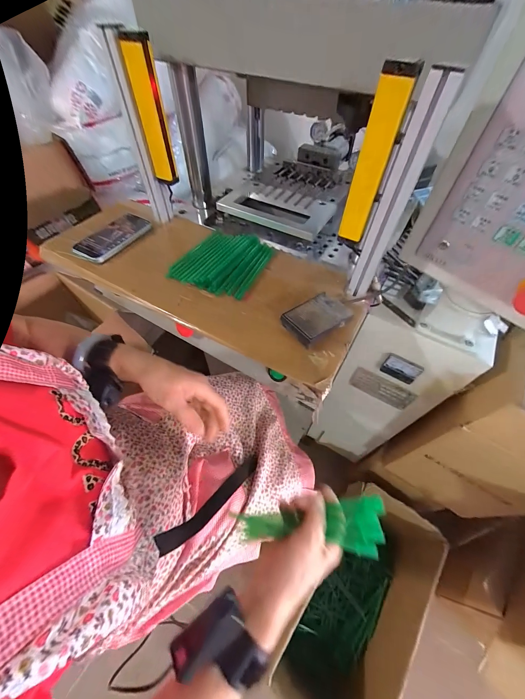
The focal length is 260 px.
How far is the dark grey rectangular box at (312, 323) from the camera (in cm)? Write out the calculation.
Edges: (290, 332), (343, 300)
True size ≈ 10.0 cm
Size in pixels = √((343 - 290)² + (332 - 300)²) = 62 px
Distance = focal length × true size / size in pixels = 260 × 10.0 / 62 = 41.9 cm
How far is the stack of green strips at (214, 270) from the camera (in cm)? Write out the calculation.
Edges: (173, 263), (249, 291)
True size ≈ 16.2 cm
Size in pixels = √((249 - 173)² + (291 - 263)²) = 81 px
Distance = focal length × true size / size in pixels = 260 × 16.2 / 81 = 52.0 cm
